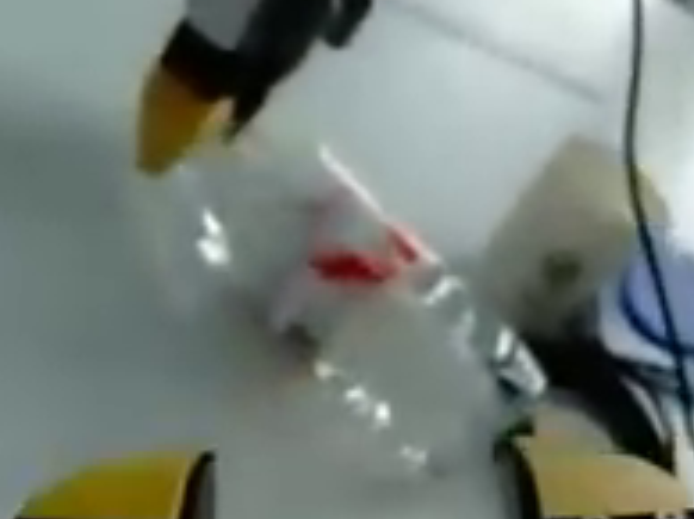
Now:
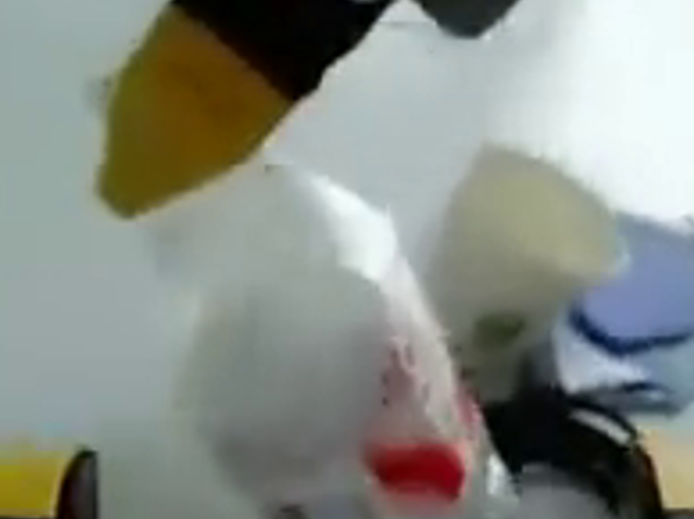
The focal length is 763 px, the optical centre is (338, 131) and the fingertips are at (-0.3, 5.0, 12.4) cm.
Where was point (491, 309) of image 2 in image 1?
[555, 247]
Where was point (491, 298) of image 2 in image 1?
[556, 237]
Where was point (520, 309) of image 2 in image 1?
[575, 252]
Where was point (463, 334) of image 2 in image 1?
[534, 268]
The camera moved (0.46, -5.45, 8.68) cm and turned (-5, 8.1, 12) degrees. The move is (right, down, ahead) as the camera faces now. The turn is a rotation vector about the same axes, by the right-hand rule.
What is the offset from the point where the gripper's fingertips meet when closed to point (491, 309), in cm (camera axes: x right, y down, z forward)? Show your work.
Match in image 1: (555, 247)
Lens distortion: small
Without the rotation = (555, 247) rotated by (5, -8.1, -12) degrees = (453, 143)
Parallax in y = 143 - 309 = -166 px
Pixels from centre = 143 - 131 = 12 px
Depth = (focal length · move down - pixels from centre · move ahead) / parallax = (763 · (-5.45) - 12 · 8.68) / (-166) = (-4158.35 - 104.16) / (-166) = -4262.51 / (-166) = 25.7 cm
Right of the camera ≈ 5.3 cm
Down from the camera ≈ 6.2 cm
Offset = (right, down, depth) - fingertips = (5.3, 6.2, 25.7) - (-0.3, 5.0, 12.4) = (5.6, 1.2, 13.3) cm
Between the fingers? no
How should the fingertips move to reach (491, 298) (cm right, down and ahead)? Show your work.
Match in image 1: (556, 237)
Lens distortion: small
Without the rotation = (556, 237) rotated by (5, -8.1, -12) degrees = (453, 133)
Parallax in y = 133 - 298 = -165 px
Pixels from centre = 133 - 131 = 2 px
Depth = (focal length · move down - pixels from centre · move ahead) / parallax = (763 · (-5.45) - 2 · 8.68) / (-165) = (-4158.35 - 17.36) / (-165) = -4175.71 / (-165) = 25.3 cm
Right of the camera ≈ 5.2 cm
Down from the camera ≈ 5.7 cm
Offset = (right, down, depth) - fingertips = (5.2, 5.7, 25.3) - (-0.3, 5.0, 12.4) = (5.5, 0.7, 12.9) cm
Between the fingers? no
